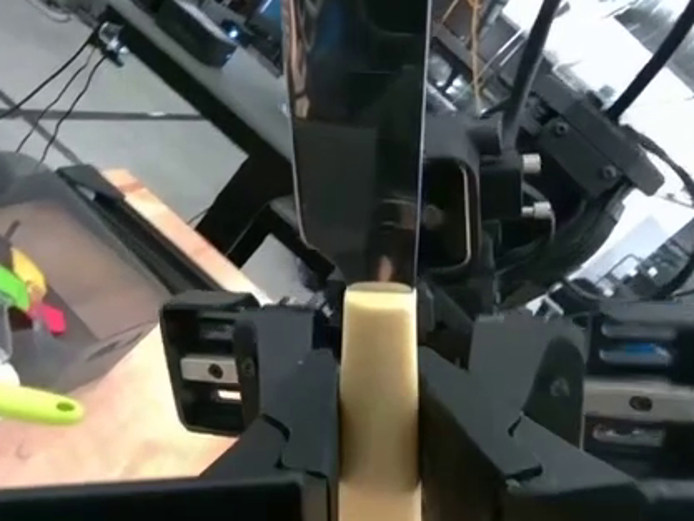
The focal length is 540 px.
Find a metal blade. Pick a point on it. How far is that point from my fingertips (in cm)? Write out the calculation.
Where the fingertips would meet: pixel (373, 369), depth ≈ 11.0 cm
Metal blade: pixel (353, 122), depth ≈ 9.8 cm
Forward = object depth - fingertip depth = 9.8 - 11.0 = -1.2 cm
Right of the fingertips ≈ -0.5 cm
Down from the fingertips ≈ -4.7 cm
Distance = √(forward² + right² + down²) = √((-1.2)² + (-0.5)² + (-4.7)²) = 4.9 cm
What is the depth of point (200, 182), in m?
3.208
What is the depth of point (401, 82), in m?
0.095
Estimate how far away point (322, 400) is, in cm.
8.2
